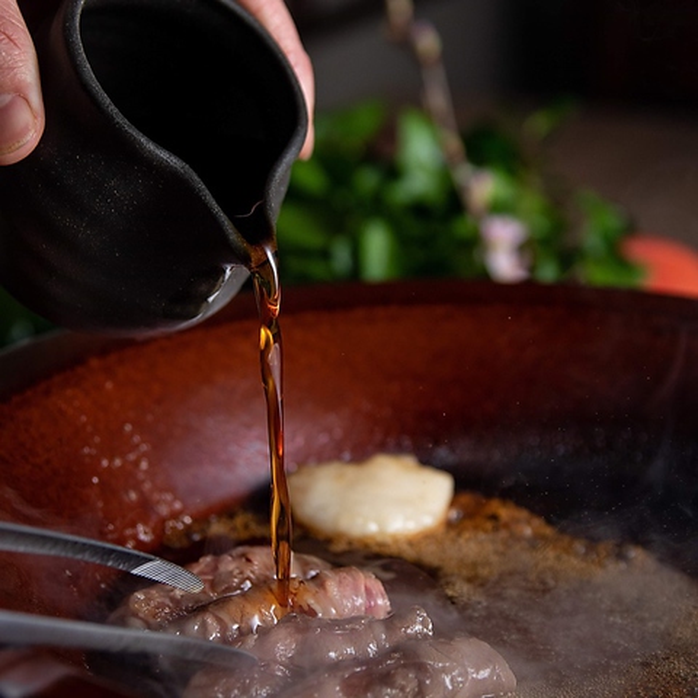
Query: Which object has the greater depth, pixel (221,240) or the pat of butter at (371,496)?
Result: The pat of butter at (371,496).
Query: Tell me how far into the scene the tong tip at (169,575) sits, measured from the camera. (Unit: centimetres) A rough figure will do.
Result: 42 centimetres.
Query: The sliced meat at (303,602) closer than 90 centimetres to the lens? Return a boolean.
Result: True
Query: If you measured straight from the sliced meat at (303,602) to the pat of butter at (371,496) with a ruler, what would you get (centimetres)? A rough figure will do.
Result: 8 centimetres.
